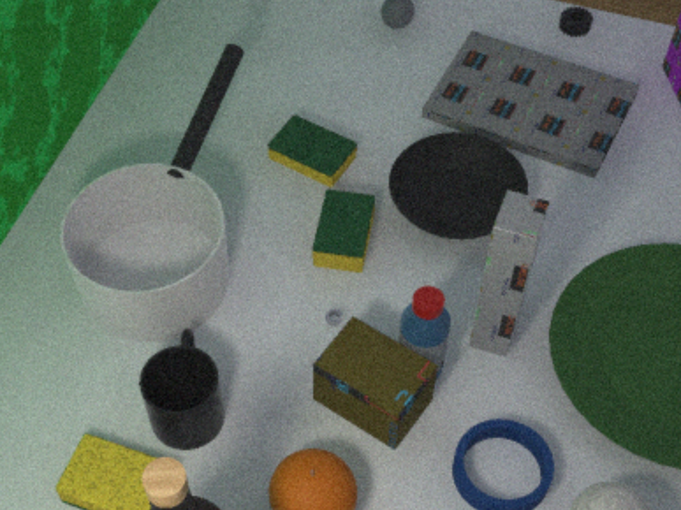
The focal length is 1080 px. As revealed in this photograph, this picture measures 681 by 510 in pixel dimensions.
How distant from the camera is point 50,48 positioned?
1207 mm

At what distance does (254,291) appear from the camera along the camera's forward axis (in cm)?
117.7

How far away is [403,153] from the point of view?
1248 millimetres

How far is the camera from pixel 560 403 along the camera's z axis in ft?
3.60

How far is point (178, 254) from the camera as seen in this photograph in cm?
120.1

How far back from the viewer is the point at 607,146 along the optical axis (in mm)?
1281

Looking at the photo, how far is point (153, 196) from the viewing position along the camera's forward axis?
119.7 centimetres

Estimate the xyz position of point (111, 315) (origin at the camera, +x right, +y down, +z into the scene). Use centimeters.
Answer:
(-23.6, 6.2, 110.4)

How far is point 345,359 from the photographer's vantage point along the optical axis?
3.422 feet

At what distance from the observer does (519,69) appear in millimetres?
1356
